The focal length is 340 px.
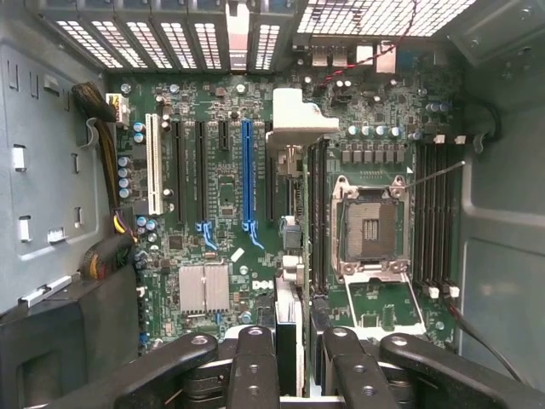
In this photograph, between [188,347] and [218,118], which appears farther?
[218,118]

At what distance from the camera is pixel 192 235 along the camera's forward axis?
0.307 m

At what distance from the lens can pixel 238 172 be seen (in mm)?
305

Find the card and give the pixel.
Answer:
(289, 316)

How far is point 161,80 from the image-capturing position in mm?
294

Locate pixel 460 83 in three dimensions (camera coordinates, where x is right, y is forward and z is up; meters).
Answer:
(0.180, 0.317, 0.120)

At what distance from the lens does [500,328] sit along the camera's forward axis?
27.9 centimetres

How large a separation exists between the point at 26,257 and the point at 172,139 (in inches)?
5.96

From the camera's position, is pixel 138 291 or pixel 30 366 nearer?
pixel 30 366

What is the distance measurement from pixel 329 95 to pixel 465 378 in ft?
0.876

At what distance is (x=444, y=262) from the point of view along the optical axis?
1.071 feet

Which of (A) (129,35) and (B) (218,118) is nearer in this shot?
(A) (129,35)

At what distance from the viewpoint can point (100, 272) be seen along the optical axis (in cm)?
23.6

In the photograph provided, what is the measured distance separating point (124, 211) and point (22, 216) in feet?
0.348

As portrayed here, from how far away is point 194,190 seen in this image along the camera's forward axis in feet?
0.993

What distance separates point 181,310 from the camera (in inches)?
12.02

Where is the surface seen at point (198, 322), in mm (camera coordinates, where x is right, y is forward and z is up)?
(-68, 313, -107)

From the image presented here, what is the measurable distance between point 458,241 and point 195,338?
30.7 centimetres
